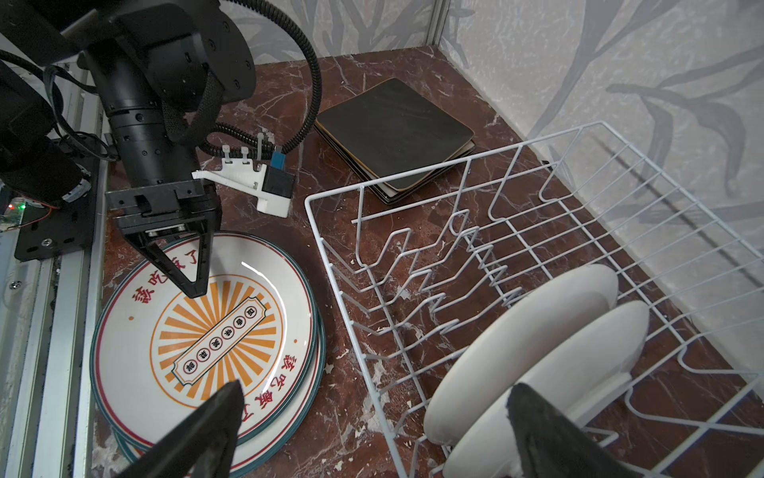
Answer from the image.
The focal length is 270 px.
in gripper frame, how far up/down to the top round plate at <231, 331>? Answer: Down by 12.6 cm
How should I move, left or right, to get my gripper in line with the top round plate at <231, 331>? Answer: left
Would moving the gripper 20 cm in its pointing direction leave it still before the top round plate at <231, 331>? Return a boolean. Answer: False
